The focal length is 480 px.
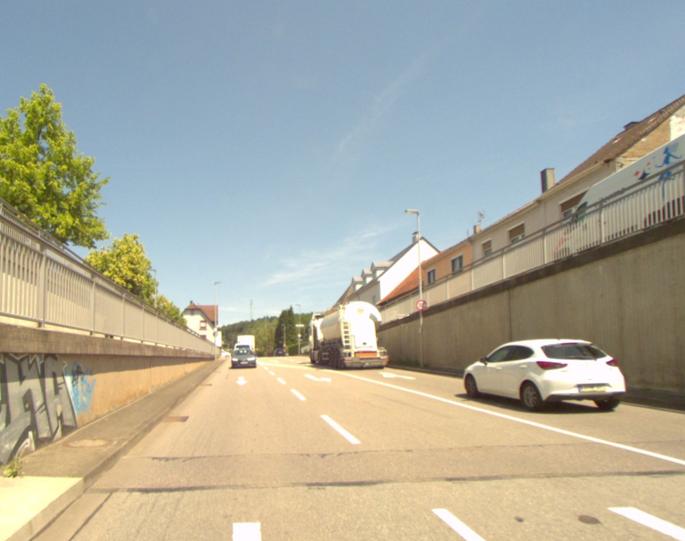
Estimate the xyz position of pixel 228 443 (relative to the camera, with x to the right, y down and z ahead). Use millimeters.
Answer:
(-2016, 3031, 7869)

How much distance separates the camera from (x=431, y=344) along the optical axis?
2594cm

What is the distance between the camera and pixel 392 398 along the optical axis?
48.7 ft

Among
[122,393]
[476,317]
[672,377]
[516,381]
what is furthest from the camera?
[476,317]

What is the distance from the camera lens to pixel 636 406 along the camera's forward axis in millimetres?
9516

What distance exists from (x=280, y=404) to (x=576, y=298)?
9.14m

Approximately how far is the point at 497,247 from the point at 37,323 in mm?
33088

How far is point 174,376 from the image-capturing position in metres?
18.5

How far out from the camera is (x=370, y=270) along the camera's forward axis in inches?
2534

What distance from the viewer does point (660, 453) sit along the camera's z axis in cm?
798

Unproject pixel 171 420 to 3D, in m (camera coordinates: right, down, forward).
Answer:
(-3.97, 3.41, 10.11)

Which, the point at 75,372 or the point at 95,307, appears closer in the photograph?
the point at 75,372

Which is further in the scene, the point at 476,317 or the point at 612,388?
the point at 476,317

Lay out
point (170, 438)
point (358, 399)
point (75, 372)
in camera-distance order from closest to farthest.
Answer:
1. point (75, 372)
2. point (170, 438)
3. point (358, 399)

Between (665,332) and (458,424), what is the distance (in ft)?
18.7

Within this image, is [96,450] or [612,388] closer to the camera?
[96,450]

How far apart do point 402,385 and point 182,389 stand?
8.75 metres

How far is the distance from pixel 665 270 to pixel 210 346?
118 feet

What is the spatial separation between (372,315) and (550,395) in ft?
56.9

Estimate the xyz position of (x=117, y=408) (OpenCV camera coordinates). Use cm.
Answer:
(-508, 305, 966)

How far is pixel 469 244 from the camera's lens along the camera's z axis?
38.7 meters

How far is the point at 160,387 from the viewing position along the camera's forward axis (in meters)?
15.2

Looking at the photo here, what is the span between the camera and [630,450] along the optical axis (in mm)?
8087
